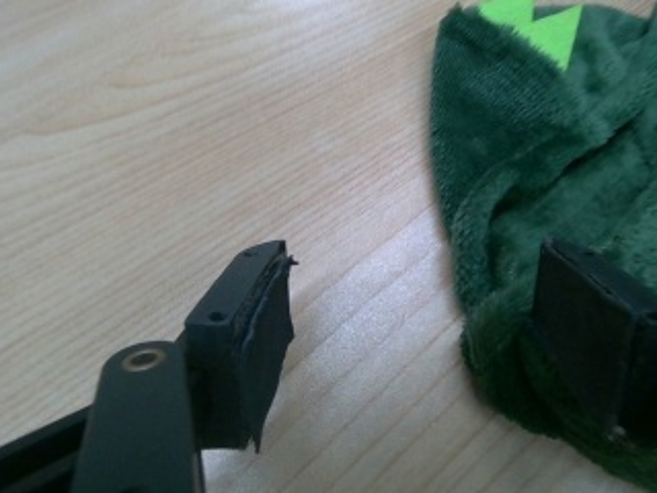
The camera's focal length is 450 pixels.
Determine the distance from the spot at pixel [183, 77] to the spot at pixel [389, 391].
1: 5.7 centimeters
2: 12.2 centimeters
2
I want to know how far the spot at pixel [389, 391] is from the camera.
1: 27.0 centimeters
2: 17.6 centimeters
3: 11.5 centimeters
3
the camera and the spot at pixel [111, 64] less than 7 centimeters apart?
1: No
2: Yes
1
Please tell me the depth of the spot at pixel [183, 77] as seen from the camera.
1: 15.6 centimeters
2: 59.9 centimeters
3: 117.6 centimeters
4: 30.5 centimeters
1
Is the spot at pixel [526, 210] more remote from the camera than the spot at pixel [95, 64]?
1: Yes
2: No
2
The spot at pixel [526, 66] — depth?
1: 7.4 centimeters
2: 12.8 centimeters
2
